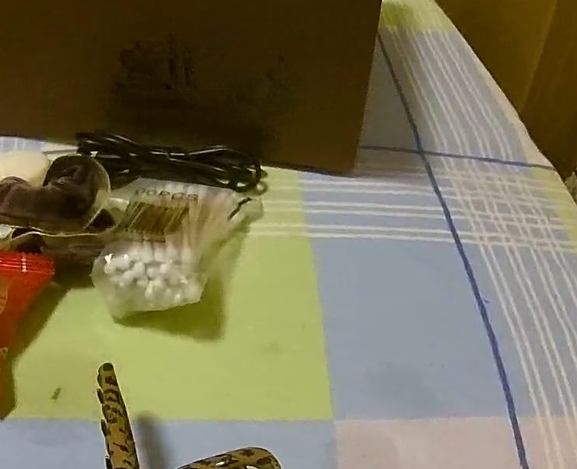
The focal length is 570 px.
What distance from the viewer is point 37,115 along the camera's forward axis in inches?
12.07

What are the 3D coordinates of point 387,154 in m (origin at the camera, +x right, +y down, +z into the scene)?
(0.057, -0.047, 0.330)

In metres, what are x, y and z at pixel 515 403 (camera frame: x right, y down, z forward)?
(0.094, 0.063, 0.219)

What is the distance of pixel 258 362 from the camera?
0.222m

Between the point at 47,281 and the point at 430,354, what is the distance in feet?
0.530

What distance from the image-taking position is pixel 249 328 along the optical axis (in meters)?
0.234

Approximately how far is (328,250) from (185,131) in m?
0.101

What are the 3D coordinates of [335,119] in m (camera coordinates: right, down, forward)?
(0.024, -0.057, 0.287)

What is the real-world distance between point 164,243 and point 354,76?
0.121 m

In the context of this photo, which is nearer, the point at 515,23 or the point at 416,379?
the point at 416,379

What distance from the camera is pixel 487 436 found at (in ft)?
0.679

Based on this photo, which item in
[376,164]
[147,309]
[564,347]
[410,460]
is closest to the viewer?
[410,460]

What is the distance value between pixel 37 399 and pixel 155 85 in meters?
0.166

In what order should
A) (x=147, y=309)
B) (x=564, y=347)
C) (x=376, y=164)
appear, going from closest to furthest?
(x=147, y=309), (x=564, y=347), (x=376, y=164)

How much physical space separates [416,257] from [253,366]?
100 mm

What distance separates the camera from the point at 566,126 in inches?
34.82

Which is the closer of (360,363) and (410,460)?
(410,460)

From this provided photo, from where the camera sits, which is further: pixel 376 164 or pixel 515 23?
pixel 515 23

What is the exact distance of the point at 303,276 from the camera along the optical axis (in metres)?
0.257

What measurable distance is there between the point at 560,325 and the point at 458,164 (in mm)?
117

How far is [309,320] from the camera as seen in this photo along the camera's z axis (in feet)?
0.784

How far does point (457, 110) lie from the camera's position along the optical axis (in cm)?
37.6

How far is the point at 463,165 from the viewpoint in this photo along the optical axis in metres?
0.333
